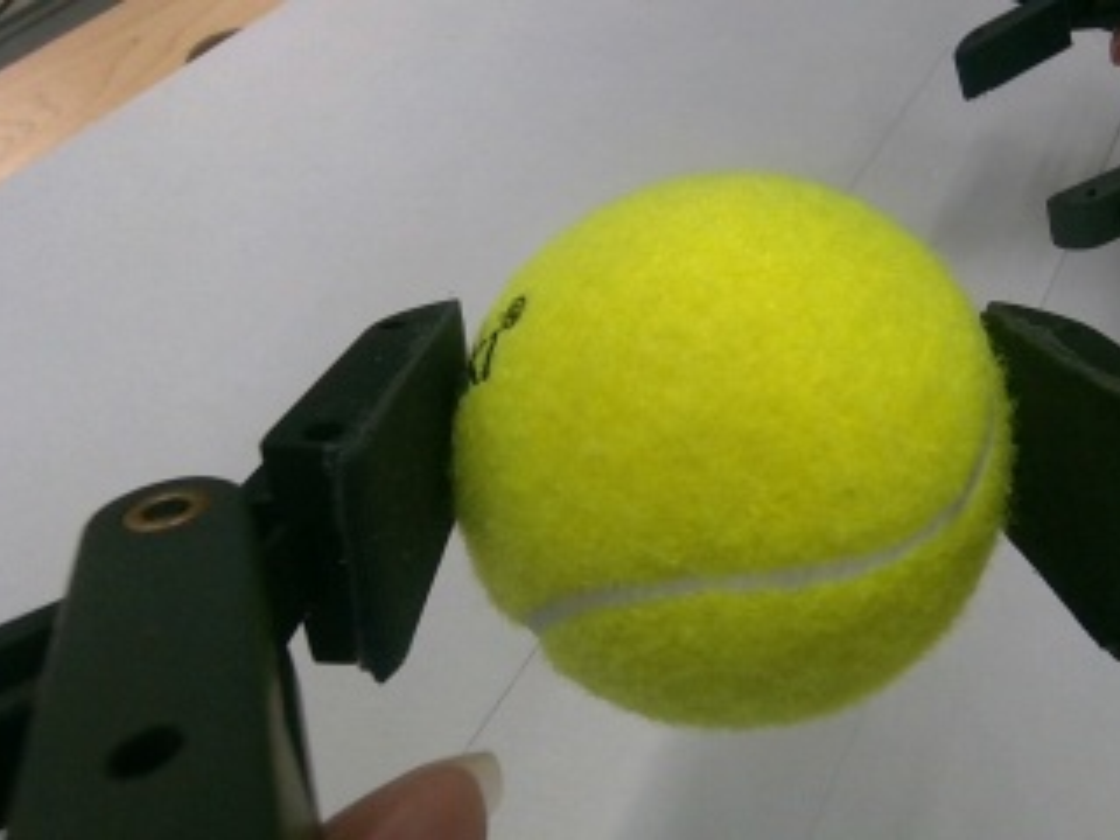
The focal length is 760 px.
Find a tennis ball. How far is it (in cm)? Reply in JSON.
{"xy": [736, 449], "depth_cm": 8.0}
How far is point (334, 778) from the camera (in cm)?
20.4
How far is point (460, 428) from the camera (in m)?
0.099
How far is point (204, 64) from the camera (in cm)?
35.4
